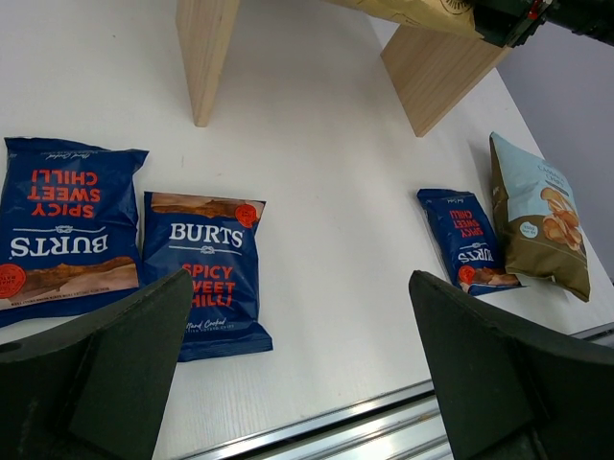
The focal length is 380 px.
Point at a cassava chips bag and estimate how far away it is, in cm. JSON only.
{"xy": [538, 229], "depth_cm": 57.2}
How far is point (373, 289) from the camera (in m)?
0.491
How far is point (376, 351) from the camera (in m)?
0.455
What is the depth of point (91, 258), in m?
0.347
